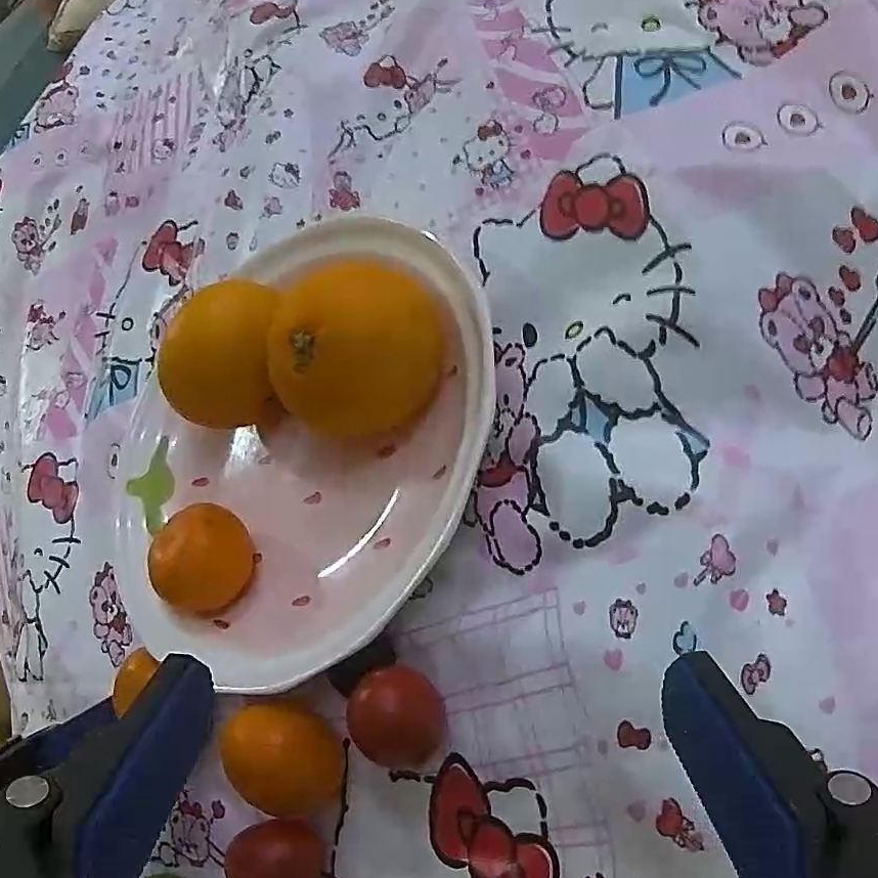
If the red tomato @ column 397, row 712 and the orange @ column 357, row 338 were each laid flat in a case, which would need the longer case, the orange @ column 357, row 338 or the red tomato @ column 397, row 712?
the orange

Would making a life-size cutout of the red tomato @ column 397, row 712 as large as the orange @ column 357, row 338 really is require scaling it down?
no

